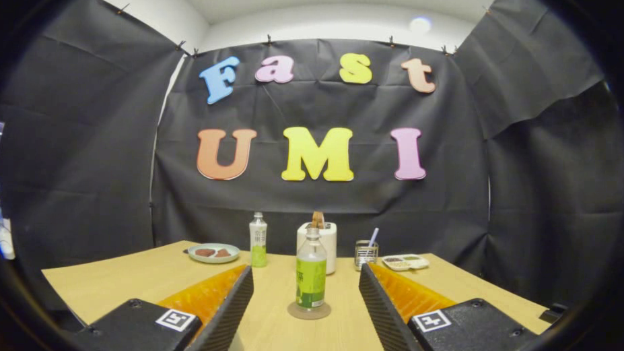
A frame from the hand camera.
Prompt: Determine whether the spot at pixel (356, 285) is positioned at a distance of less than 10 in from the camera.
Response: no

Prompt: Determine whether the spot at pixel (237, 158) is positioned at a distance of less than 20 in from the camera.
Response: no

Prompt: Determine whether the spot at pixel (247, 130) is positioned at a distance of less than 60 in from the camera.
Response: yes

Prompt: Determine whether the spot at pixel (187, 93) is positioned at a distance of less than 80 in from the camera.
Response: yes

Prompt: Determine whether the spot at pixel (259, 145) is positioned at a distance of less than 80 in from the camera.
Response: yes

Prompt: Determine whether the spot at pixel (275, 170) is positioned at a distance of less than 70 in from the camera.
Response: yes

